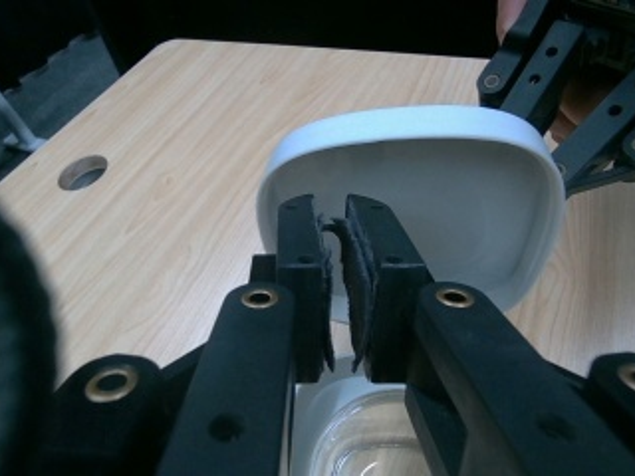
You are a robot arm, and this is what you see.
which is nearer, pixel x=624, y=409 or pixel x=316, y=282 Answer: pixel x=624, y=409
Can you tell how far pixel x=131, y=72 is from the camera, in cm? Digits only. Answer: 51.1
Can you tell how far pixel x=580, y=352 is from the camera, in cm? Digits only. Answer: 23.5
